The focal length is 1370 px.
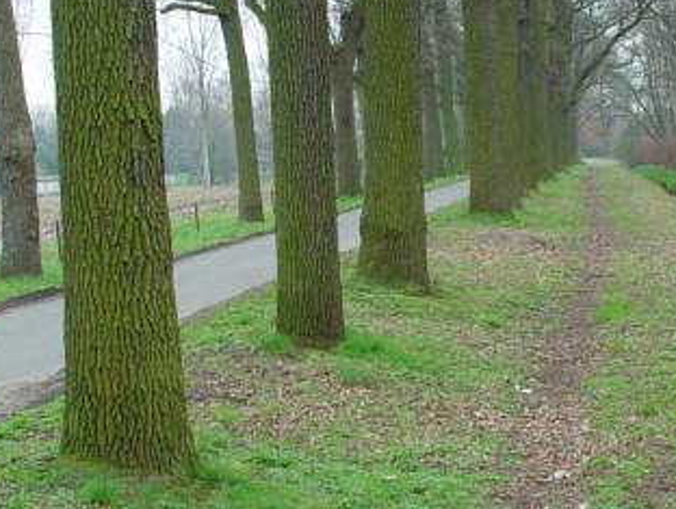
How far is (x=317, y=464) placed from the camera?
9077 mm

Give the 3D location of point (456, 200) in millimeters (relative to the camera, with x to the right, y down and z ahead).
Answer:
(3138, -1437, 36447)

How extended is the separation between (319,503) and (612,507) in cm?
190

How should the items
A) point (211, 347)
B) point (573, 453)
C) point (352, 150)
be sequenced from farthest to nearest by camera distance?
point (352, 150), point (211, 347), point (573, 453)

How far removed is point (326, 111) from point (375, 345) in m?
2.15

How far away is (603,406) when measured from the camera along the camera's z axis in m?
11.6

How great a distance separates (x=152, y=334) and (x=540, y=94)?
34.0 metres

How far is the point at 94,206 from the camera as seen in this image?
7.87 metres

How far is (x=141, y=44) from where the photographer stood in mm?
7939

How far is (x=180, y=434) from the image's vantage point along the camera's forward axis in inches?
321

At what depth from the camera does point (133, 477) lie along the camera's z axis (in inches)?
313

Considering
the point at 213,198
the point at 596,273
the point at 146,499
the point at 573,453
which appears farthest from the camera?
the point at 213,198

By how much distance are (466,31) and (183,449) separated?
1845cm

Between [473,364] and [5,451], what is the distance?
5436 mm

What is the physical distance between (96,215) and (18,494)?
5.33 feet

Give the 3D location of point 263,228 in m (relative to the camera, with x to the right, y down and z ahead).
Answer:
(-1.55, -0.54, 29.41)

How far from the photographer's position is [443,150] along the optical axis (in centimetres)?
5845

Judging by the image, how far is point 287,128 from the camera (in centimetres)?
1234

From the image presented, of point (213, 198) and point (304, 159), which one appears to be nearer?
point (304, 159)

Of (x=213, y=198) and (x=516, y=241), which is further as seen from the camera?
(x=213, y=198)

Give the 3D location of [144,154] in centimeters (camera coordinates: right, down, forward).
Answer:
(-107, -55, 789)

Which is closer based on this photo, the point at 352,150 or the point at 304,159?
the point at 304,159

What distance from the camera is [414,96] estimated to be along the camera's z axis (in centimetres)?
1551
